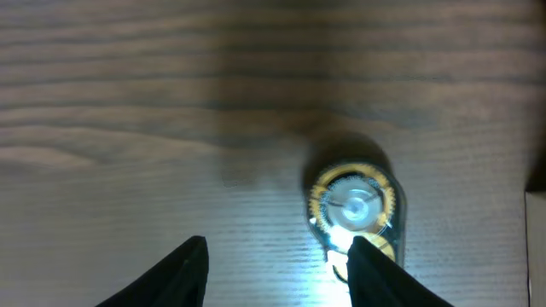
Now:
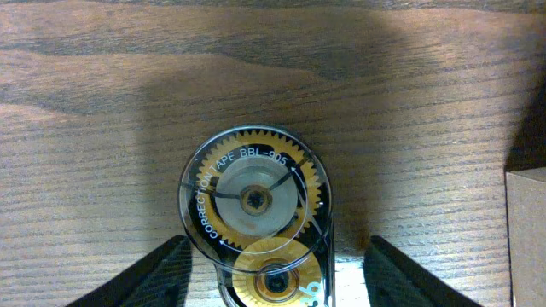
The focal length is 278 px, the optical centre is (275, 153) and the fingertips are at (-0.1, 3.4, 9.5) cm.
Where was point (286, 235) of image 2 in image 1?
[372, 232]
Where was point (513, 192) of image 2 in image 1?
[530, 207]
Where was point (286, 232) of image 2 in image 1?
[372, 229]
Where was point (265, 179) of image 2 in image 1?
[362, 195]
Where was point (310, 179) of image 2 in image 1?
[388, 198]
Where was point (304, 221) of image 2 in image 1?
[385, 224]
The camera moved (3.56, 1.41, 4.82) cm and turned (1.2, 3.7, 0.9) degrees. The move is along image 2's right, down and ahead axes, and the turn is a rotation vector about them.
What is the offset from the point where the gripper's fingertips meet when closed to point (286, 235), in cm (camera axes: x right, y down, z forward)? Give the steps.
Match in image 1: (372, 232)
Lens distortion: small
Without the rotation = (372, 232) rotated by (-1.2, -3.7, -0.9) degrees = (354, 235)
Disparity in x = 354 - 286 = 68 px
Pixels from centre = 354 - 275 = 79 px
Depth = (focal length × move right - pixels from centre × move ahead) / disparity = (278 × 3.56 - 79 × 4.82) / 68 = (989.68 - 380.78) / 68 = 608.9 / 68 = 9.0 cm
Right of the camera = (x - centre x) × depth / focal length = (286 - 275) × 9.0 / 278 = 0.4 cm
Down from the camera = (y - centre y) × depth / focal length = (235 - 153) × 9.0 / 278 = 2.7 cm
From the fingertips = (right, down, depth) - fingertips = (0.4, 2.7, 9.0) - (-0.1, 3.4, 9.5) = (0.5, -0.7, -0.5) cm
Between the fingers? yes
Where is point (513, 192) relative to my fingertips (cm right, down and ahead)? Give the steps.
Match in image 1: (530, 207)
Lens distortion: small
Without the rotation = (530, 207) rotated by (-1.2, -3.7, -0.9) degrees = (500, 206)
Disparity in y = 206 - 192 = 14 px
Pixels from centre = 206 - 153 = 53 px
Depth = (focal length × move down - pixels from centre × move ahead) / disparity = (278 × 1.41 - 53 × 4.82) / 14 = (391.98 - 255.46) / 14 = 136.52 / 14 = 9.8 cm
Right of the camera = (x - centre x) × depth / focal length = (513 - 275) × 9.8 / 278 = 8.4 cm
Down from the camera = (y - centre y) × depth / focal length = (192 - 153) × 9.8 / 278 = 1.4 cm
From the fingertips = (right, down, depth) - fingertips = (8.4, 1.4, 9.8) - (-0.1, 3.4, 9.5) = (8.5, -2.0, 0.3) cm
Between the fingers? no
